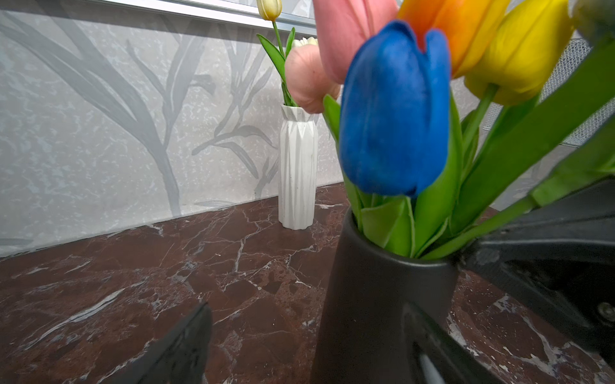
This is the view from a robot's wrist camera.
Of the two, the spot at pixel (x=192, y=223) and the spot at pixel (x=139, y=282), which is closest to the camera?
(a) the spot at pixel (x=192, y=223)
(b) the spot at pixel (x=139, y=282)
b
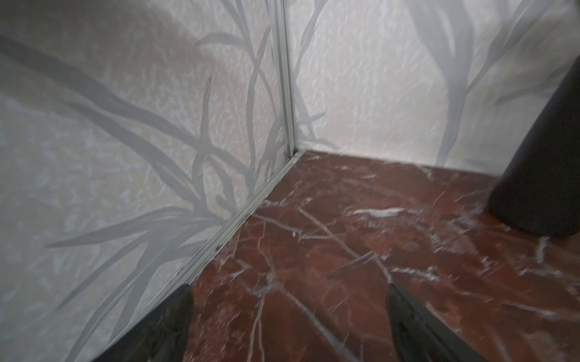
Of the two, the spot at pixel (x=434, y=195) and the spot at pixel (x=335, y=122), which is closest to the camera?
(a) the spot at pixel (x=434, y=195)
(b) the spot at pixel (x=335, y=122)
a
